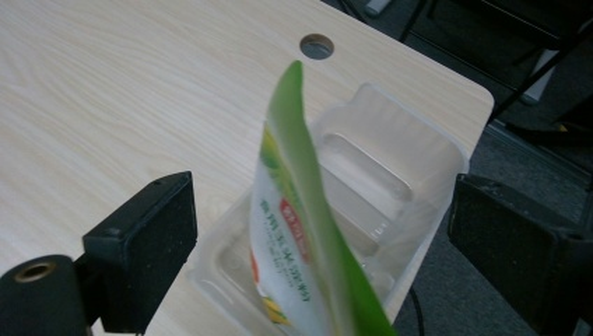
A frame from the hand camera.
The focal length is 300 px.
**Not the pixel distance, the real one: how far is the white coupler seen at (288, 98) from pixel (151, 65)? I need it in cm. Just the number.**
not visible

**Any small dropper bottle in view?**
no

**Is pixel (529, 44) more remote from the camera than the bin seen at (392, 174)?**
yes

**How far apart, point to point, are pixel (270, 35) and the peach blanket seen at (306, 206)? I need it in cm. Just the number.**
no peach blanket in view

**Along the viewing direction, how far away is pixel (237, 287)? I need it in cm. Just the number.**
29.7

**Need depth of pixel (330, 192) from the camera. I need it in cm. Just the number.**
34.4

